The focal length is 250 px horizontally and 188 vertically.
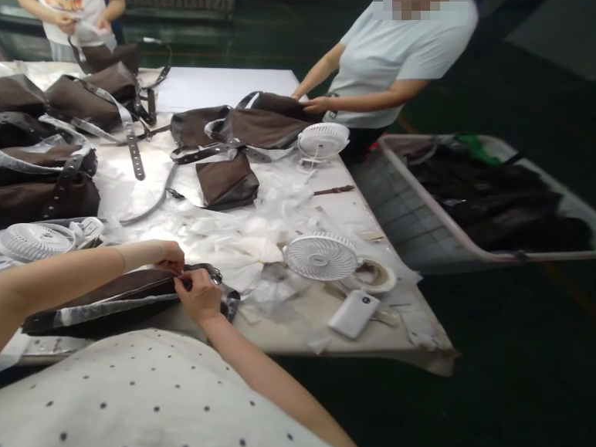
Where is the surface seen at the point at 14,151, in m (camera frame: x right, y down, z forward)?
(-0.757, -0.275, 0.457)

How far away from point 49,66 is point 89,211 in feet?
4.29

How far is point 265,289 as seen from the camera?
703 millimetres

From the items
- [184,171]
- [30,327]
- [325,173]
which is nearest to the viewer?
[30,327]

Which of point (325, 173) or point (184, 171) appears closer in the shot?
point (184, 171)

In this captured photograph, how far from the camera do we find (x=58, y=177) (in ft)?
1.57

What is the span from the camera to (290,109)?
1.05 m

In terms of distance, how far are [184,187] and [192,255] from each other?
0.36m

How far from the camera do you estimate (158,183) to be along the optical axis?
2.568ft

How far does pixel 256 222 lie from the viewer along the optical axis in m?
0.79

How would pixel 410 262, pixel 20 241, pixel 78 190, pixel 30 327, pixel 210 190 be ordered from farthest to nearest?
1. pixel 410 262
2. pixel 210 190
3. pixel 78 190
4. pixel 20 241
5. pixel 30 327

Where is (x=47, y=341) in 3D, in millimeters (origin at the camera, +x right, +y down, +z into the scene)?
(-548, 373, 406)

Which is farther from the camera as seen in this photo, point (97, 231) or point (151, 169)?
point (151, 169)

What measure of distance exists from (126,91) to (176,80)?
526mm

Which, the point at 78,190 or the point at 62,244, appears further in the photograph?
the point at 78,190

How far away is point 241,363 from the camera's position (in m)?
0.35

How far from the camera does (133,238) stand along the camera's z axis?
621 mm

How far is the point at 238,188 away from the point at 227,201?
6.6cm

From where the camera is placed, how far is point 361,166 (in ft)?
6.12

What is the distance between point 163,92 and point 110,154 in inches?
25.61

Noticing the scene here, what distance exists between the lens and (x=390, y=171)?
63.07 inches

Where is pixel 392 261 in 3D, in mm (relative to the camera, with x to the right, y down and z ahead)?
(254, 149, 902)

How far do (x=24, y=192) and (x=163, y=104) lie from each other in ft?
3.12
